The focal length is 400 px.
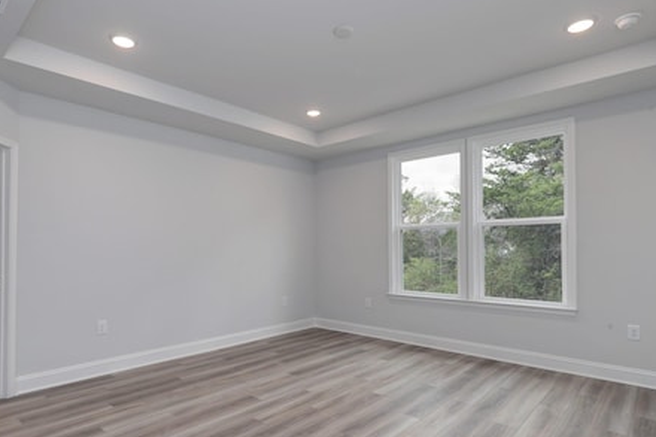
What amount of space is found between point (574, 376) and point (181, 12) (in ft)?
14.6

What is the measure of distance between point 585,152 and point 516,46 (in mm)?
1394

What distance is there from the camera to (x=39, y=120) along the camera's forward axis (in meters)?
3.38

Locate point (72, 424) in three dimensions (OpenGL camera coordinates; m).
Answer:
(-1.75, -1.41, -2.57)

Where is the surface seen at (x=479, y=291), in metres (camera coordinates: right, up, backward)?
(1.67, -0.83, -4.54)

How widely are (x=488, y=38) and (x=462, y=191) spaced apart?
1.93 meters

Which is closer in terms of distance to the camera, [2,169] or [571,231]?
[2,169]

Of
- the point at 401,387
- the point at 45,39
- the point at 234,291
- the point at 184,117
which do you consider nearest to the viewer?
the point at 45,39

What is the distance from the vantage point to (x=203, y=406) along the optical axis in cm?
292

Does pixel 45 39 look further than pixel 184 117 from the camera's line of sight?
No

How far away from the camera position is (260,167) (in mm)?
5350

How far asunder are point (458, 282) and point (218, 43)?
11.5ft

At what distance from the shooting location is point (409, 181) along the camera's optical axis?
530 centimetres

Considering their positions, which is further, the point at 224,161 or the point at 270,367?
the point at 224,161

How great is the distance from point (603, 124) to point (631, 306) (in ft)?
5.43

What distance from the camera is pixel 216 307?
466cm

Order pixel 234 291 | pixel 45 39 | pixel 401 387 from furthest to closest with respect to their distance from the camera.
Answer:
pixel 234 291 > pixel 401 387 > pixel 45 39

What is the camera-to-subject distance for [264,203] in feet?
17.6

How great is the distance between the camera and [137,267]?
3959 mm

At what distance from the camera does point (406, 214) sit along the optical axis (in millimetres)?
5307

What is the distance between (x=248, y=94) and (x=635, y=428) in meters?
4.09

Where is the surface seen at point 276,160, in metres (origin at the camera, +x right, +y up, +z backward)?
(-0.73, 0.79, -5.60)

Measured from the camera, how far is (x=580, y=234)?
3.94m
